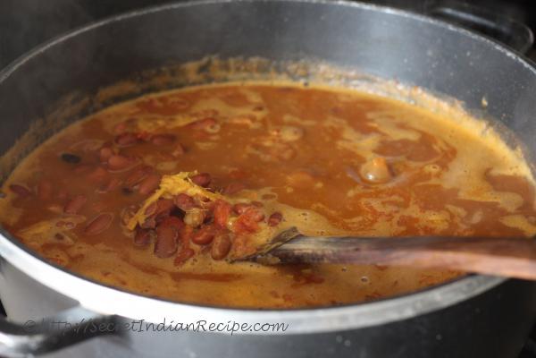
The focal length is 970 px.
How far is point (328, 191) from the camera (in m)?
0.495
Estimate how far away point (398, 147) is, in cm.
53.7
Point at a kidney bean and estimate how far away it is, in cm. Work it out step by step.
Pixel: (165, 242)
Endpoints: (163, 258), (167, 225)
Size in the image = √((167 - 163)² + (258 - 225)²) = 33 px
Physical size ≈ 1.5 cm
Depth = focal length × physical size / size in the image = 970 × 1.5 / 33 = 44.1 cm
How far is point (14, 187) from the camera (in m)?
0.498
